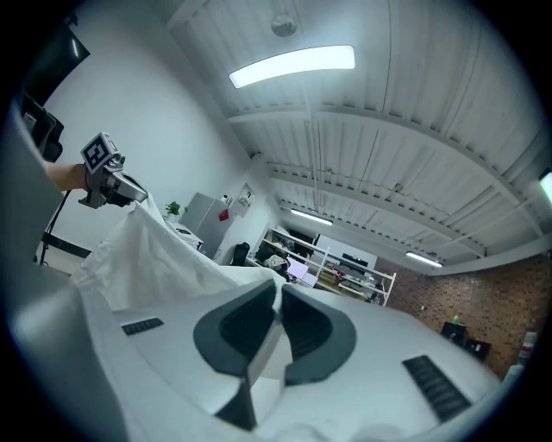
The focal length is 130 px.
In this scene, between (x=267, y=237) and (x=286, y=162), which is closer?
(x=286, y=162)

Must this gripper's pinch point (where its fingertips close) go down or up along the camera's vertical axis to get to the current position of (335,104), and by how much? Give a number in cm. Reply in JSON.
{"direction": "up", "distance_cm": 132.8}

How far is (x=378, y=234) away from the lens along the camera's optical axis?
3092 millimetres

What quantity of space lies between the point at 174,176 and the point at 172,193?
23.8 cm

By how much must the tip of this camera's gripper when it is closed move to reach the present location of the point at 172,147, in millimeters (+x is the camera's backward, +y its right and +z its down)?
(-1146, -1350, -978)

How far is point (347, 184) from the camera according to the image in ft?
7.163

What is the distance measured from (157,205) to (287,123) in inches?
83.87

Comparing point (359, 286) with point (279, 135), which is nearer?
point (279, 135)

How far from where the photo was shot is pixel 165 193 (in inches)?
54.64

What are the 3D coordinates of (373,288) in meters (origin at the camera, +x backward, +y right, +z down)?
(-2.563, 2.385, 1.728)

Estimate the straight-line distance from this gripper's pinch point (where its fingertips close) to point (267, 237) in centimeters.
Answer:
393.6

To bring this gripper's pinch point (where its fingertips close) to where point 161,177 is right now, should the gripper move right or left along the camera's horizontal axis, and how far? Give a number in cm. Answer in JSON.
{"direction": "left", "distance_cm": 148.3}

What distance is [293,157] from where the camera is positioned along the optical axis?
7.395 feet

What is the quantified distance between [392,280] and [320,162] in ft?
10.820

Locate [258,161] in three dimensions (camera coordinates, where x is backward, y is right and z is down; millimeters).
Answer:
(-2491, -404, -1193)

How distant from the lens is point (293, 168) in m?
2.555

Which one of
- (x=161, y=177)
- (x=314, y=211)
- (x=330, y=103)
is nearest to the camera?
(x=330, y=103)

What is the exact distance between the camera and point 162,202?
4.555 ft

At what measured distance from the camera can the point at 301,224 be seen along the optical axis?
4.227 meters

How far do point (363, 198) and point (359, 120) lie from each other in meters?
1.502

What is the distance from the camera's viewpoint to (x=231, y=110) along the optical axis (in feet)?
5.633

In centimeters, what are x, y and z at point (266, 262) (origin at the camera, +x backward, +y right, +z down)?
(-209.4, -20.1, 72.6)

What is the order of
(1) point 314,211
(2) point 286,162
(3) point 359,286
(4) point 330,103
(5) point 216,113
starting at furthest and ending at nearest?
1. (1) point 314,211
2. (3) point 359,286
3. (2) point 286,162
4. (5) point 216,113
5. (4) point 330,103

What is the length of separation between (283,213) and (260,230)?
46.10 inches

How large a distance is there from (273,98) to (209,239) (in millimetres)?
2090

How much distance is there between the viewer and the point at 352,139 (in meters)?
1.380

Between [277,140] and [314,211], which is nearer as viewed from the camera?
[277,140]
